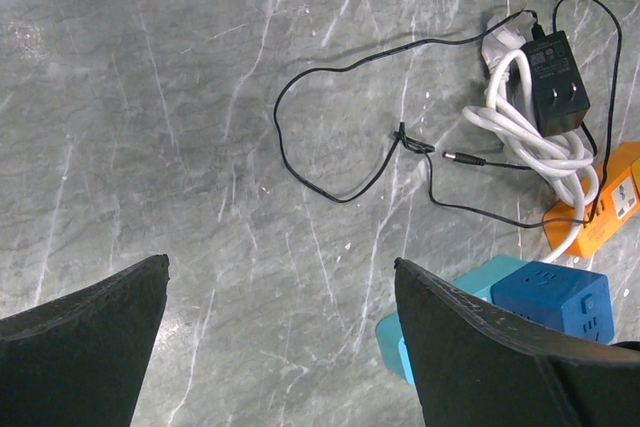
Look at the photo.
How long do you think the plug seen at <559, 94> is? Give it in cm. 8.1 centimeters
